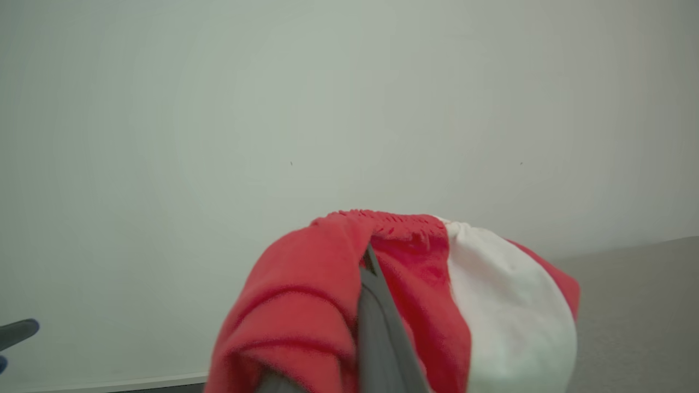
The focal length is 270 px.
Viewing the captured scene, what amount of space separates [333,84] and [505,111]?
39.2cm

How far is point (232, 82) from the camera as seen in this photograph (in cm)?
53.9

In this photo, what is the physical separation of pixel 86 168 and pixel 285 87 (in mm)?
469

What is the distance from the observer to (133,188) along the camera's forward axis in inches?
22.67

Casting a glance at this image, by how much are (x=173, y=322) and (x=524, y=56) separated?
40.99 inches

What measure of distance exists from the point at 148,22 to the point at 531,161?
87.7cm

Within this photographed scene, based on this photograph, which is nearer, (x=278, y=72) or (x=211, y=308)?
(x=278, y=72)

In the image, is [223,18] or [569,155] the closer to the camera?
[223,18]

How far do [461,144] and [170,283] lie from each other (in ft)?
2.517

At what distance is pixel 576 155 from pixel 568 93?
0.486ft

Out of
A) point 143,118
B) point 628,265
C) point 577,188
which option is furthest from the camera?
point 577,188

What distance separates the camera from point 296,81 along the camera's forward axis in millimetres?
548

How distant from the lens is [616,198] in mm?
658

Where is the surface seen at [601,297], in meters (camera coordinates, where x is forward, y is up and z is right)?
(0.383, -0.119, 0.388)

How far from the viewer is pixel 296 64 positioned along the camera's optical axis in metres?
0.539

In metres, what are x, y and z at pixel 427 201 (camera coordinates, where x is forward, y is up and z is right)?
(0.637, 0.042, 0.194)

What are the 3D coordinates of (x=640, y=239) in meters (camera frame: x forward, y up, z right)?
(0.698, -0.057, 0.829)

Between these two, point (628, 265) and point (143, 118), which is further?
point (143, 118)

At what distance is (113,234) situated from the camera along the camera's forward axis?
0.597m

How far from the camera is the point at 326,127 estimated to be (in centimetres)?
57.7

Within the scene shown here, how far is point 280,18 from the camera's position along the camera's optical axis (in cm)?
51.3

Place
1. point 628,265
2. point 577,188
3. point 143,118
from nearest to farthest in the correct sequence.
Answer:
point 628,265
point 143,118
point 577,188

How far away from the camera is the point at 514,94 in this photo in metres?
0.580
